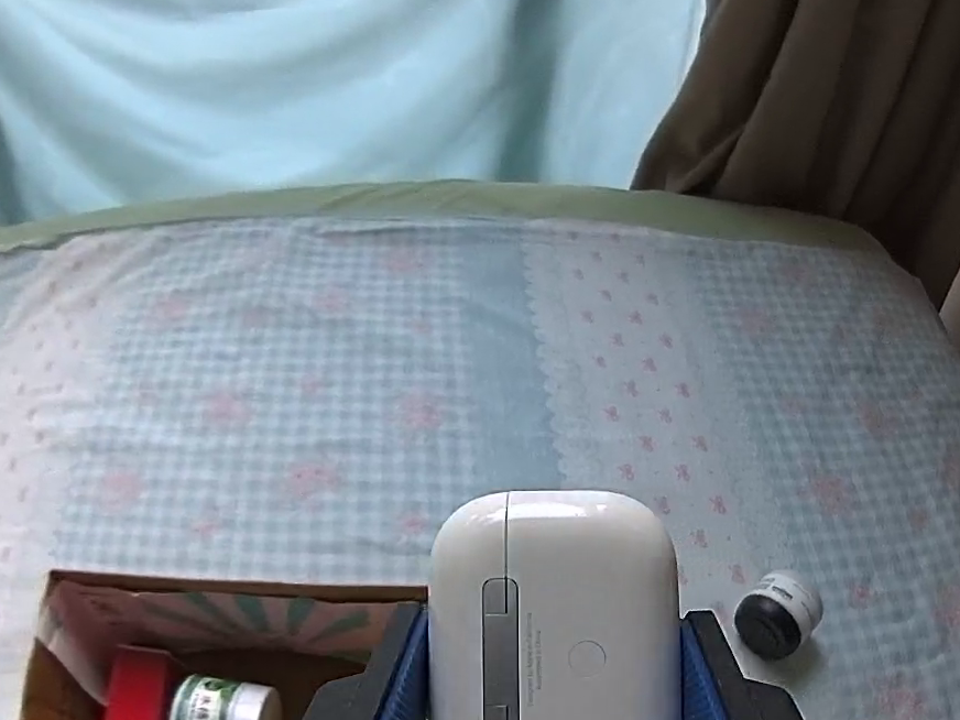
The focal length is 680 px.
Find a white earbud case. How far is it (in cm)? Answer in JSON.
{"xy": [557, 652], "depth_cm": 10.3}
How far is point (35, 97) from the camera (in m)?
0.71
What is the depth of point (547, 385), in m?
0.60
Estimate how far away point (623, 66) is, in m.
0.87
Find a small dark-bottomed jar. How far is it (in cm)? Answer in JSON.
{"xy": [780, 626], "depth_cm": 44.2}
